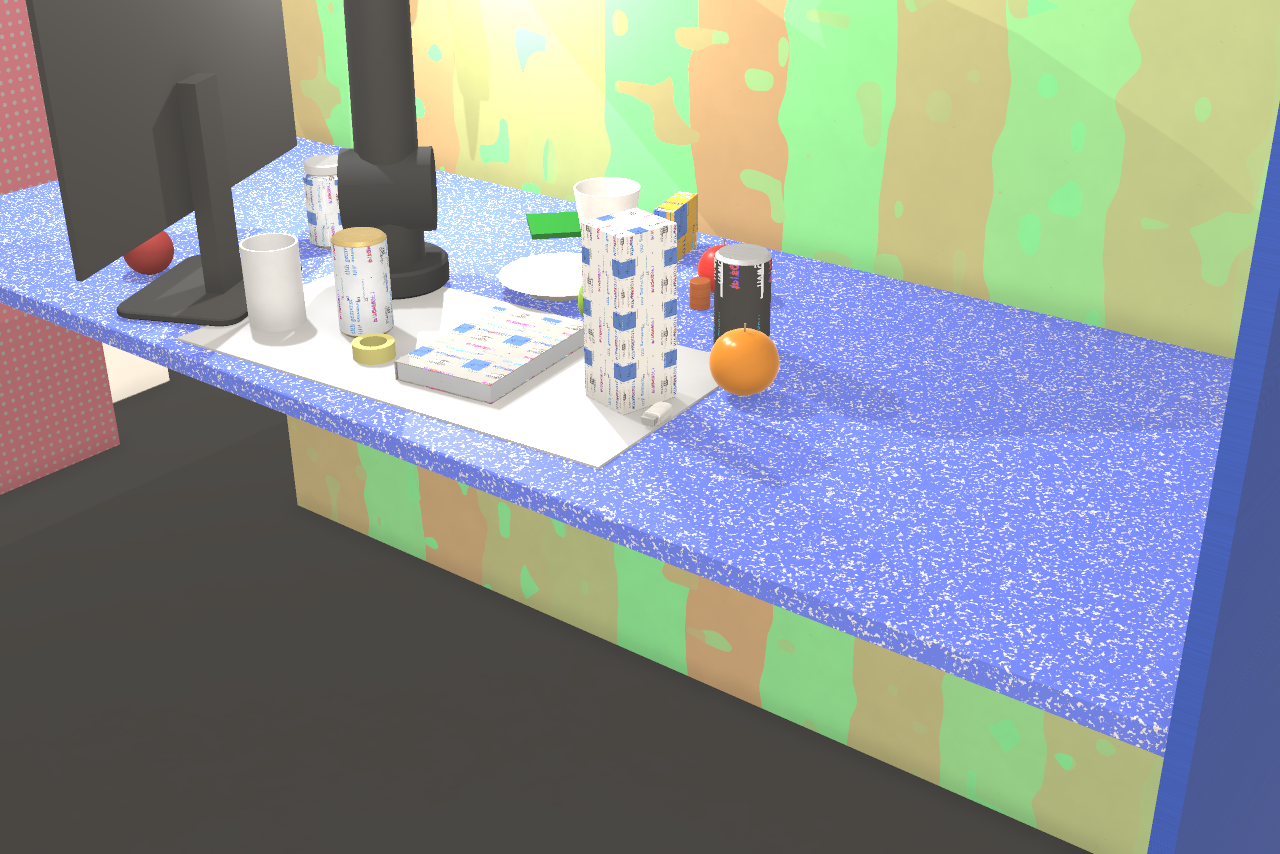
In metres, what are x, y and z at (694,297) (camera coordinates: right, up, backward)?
(0.069, 0.163, -1.922)

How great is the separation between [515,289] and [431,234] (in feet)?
1.040

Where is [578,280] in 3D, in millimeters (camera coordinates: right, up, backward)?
(-81, 193, -2010)

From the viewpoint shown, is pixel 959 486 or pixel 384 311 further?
pixel 384 311

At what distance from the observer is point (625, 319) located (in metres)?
1.602

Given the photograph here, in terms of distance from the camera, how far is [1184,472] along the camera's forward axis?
5.004 feet

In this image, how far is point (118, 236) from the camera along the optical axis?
1758mm

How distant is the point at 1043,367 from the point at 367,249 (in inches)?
31.44

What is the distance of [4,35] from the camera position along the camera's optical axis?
288.4cm

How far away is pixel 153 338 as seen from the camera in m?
1.862

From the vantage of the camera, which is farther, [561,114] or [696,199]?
[561,114]

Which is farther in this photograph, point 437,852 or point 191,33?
point 437,852

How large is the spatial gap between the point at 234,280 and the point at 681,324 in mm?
589

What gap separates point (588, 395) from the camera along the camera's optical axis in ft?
5.547

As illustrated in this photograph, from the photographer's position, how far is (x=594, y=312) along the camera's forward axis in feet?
5.365

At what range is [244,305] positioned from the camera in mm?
1923

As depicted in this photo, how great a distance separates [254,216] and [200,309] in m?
0.410
